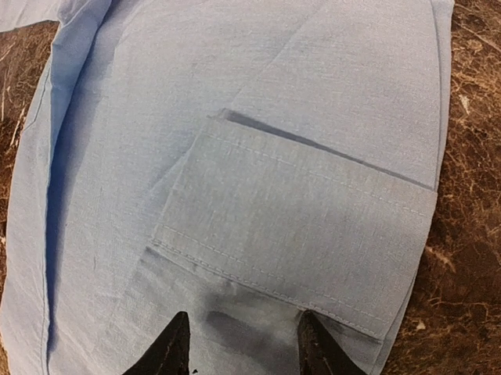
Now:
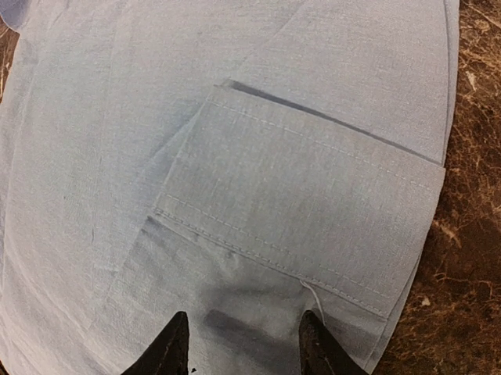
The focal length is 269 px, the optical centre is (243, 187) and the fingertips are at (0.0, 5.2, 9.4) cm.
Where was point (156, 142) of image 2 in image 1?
[154, 173]
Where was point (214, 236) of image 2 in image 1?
[211, 266]
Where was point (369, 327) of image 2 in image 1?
[366, 349]
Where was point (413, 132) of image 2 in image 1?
[406, 159]
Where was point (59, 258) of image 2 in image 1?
[62, 284]
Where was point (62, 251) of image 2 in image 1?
[65, 277]
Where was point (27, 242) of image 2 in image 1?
[30, 266]
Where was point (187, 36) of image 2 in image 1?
[182, 67]
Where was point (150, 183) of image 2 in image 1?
[150, 214]
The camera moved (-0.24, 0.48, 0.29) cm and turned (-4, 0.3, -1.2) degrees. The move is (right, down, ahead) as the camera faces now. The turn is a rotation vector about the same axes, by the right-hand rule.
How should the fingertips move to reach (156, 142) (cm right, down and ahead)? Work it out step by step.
Match in image 1: (154, 173)
Lens distortion: too large to triangulate
Depth by eye: about 11.7 cm
Right of the camera: about -4.0 cm
Down from the camera: about -2.1 cm
From the fingertips = (right, down, depth) - fingertips = (-4.0, -2.1, 11.7) - (0.0, 5.2, 9.4) = (-4.0, -7.3, 2.3) cm
Between the fingers? no
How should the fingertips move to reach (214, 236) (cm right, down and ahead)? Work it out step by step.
Match in image 1: (211, 266)
Lens distortion: small
Without the rotation = (211, 266) rotated by (4, -0.3, 1.2) degrees = (209, 245)
Disparity in y = 245 - 236 = 9 px, too small to triangulate
Depth by eye: about 10.6 cm
Right of the camera = (x - centre x) * depth / focal length = (214 - 243) * 10.6 / 269 = -1.1 cm
Down from the camera = (y - centre y) * depth / focal length = (236 - 187) * 10.6 / 269 = 1.9 cm
From the fingertips = (right, down, depth) - fingertips = (-1.1, 1.9, 10.6) - (0.0, 5.2, 9.4) = (-1.1, -3.3, 1.2) cm
Between the fingers? no
